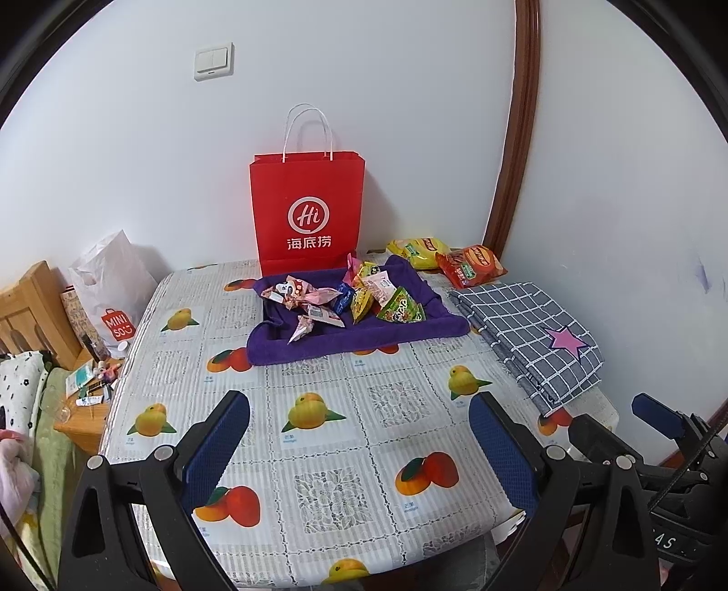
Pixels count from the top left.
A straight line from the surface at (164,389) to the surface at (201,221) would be 0.430 meters long.
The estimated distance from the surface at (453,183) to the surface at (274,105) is 0.517 meters.
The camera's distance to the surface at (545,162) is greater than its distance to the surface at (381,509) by 0.299 meters.
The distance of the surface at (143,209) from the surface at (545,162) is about 1.072 meters.
